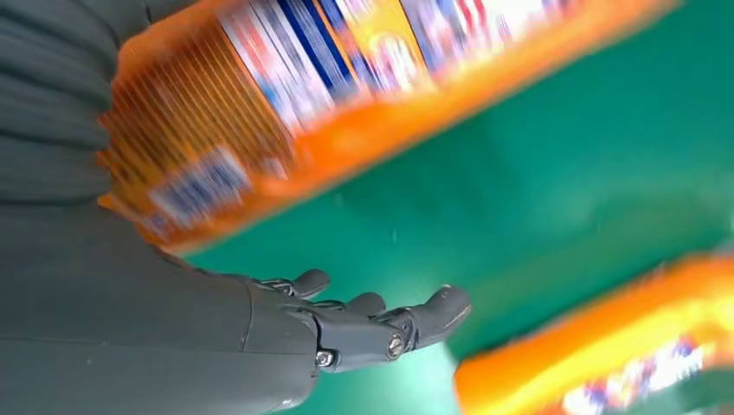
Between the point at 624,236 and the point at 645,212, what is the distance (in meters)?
0.021

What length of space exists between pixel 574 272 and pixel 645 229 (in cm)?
5.4

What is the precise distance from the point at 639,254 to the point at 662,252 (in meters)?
0.018

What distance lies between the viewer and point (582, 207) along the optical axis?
23.8 cm

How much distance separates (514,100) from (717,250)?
21.6 cm

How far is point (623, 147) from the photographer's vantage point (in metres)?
0.213

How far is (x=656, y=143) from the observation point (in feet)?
0.700

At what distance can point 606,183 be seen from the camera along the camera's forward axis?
22.8 centimetres

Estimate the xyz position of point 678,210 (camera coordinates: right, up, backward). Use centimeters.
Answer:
(20.9, 0.1, -24.6)

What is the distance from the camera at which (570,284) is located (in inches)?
11.07

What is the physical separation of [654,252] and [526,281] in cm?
9.4

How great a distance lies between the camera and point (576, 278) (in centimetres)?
27.8

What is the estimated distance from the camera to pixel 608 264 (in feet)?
0.892

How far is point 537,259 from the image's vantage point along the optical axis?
264 millimetres

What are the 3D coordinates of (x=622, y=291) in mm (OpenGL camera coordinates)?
(201, -62, -289)

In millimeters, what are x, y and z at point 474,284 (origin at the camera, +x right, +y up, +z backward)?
(80, -53, -273)

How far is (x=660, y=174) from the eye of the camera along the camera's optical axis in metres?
0.227
